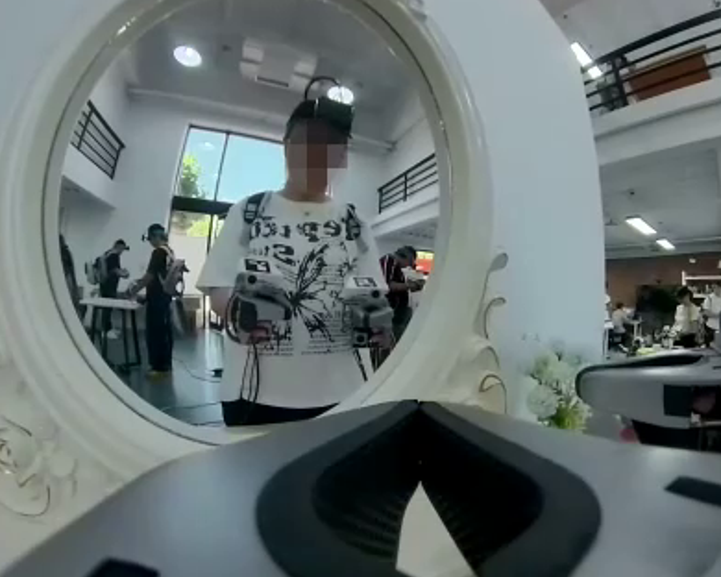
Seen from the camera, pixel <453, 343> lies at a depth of 0.317 metres.
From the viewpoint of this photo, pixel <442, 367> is 0.313 metres away.
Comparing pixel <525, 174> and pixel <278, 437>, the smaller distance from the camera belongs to pixel <278, 437>.
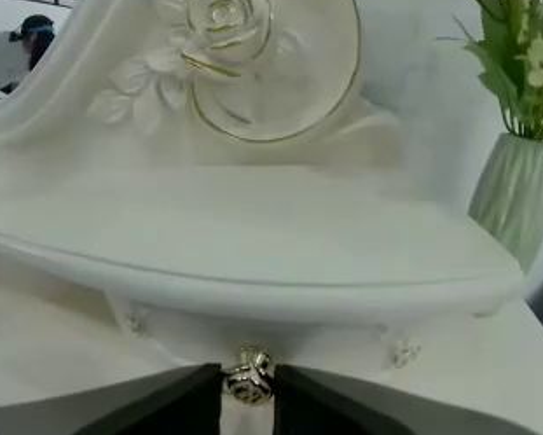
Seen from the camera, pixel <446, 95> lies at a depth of 0.153 metres.
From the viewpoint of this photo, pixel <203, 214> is 0.114 metres away.
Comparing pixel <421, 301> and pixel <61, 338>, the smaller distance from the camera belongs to pixel <421, 301>.
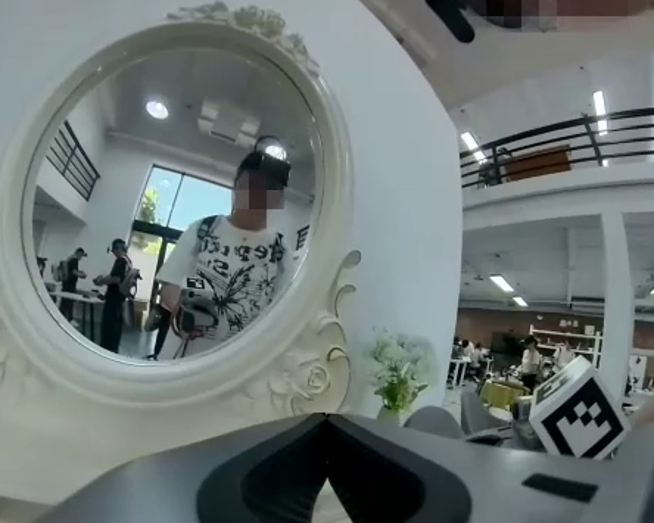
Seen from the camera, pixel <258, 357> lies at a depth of 0.274 metres.
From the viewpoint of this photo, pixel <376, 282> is 0.460 metres away.
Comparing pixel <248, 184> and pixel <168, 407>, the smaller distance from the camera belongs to pixel <168, 407>.
